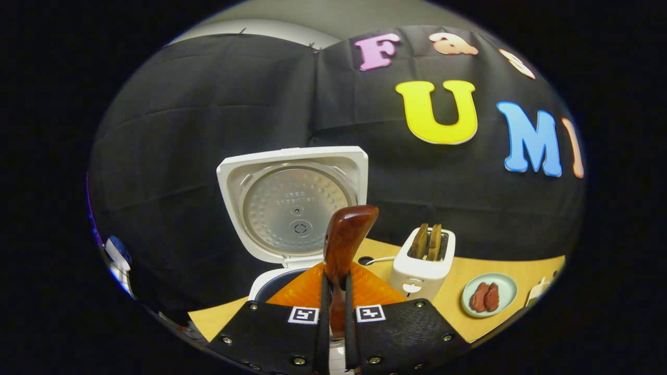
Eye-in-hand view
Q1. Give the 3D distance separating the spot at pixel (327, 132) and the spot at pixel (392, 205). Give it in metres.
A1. About 0.506 metres

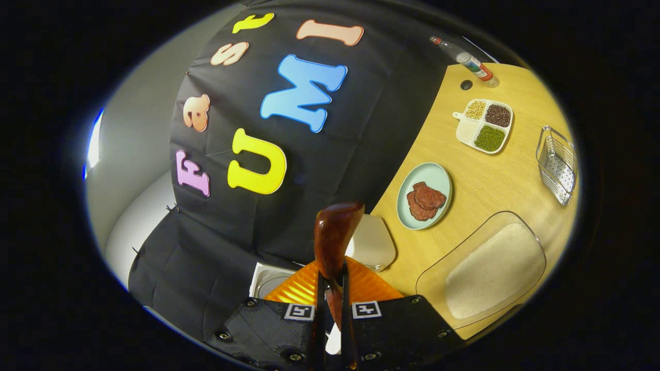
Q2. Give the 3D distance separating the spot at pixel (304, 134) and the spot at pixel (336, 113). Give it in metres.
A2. About 0.163 metres

